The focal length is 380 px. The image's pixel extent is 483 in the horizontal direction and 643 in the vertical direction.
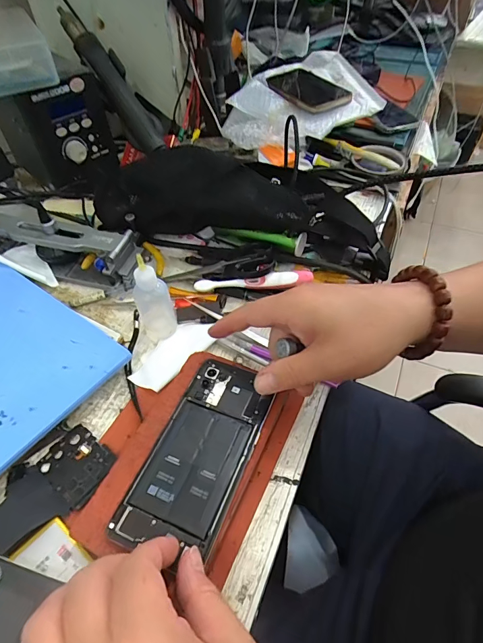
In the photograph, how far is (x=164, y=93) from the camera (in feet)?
2.08

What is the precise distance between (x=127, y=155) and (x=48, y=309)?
1.072 ft

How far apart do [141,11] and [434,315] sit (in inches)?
23.53

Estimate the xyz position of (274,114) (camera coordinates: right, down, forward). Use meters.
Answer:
(0.055, -0.341, 0.631)

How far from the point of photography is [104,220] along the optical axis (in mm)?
505

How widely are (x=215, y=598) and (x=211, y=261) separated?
36.3 cm

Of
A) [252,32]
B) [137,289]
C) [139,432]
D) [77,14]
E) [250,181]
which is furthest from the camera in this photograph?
[252,32]

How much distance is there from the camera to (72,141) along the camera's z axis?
21.78 inches

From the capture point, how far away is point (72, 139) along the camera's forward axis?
553 millimetres

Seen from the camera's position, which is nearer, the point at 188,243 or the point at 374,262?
the point at 374,262

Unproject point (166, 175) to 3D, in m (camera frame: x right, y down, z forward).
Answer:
(-0.094, -0.183, 0.479)

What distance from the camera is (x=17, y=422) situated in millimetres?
334

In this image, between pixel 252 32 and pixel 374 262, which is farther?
pixel 252 32

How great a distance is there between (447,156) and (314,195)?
1684 millimetres

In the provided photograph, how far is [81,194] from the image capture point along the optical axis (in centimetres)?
59.6

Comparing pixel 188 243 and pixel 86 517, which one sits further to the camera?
pixel 188 243

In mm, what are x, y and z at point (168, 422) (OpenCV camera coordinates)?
(-59, 83, 313)

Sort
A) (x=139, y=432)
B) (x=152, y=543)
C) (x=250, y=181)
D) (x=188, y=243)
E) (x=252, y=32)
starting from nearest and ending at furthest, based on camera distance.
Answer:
1. (x=152, y=543)
2. (x=139, y=432)
3. (x=250, y=181)
4. (x=188, y=243)
5. (x=252, y=32)

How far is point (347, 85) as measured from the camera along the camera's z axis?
68.9 cm

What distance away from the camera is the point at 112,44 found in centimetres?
62.2

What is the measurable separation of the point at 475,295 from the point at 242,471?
225 mm

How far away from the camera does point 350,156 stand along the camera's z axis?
63.5 cm

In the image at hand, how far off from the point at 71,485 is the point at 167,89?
0.60 m
